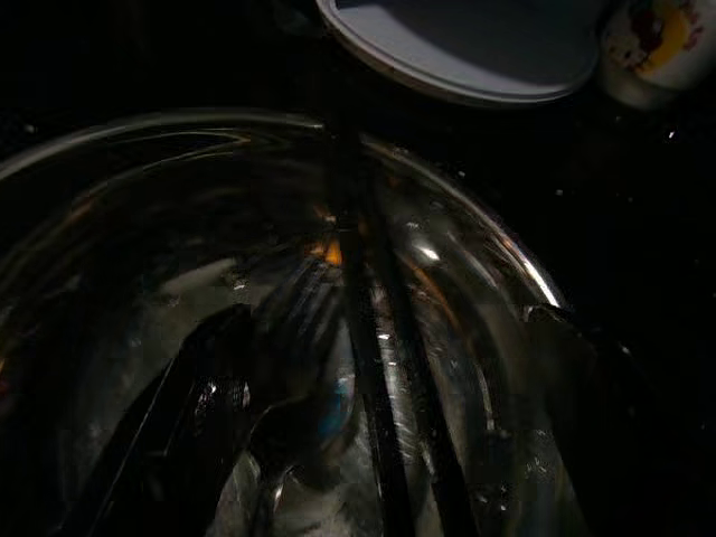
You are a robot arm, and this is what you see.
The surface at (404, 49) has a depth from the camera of 12.2 inches.
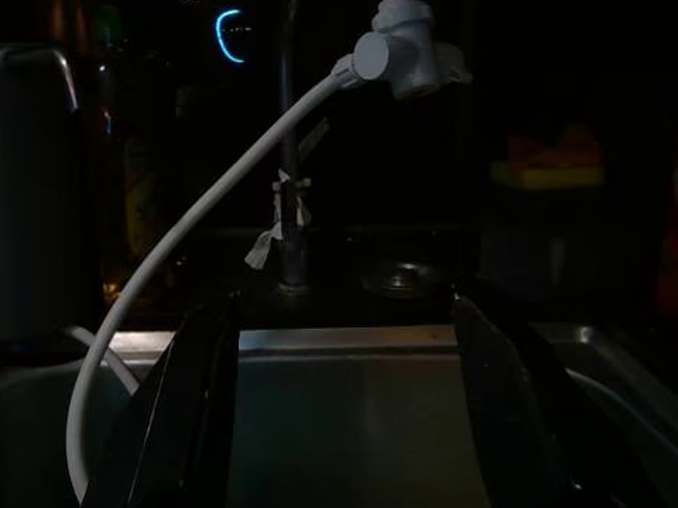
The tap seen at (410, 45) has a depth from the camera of 13.6 inches.
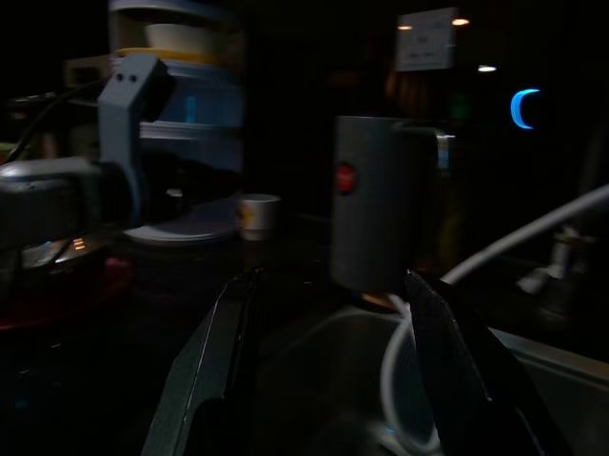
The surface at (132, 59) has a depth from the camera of 10.9 inches.
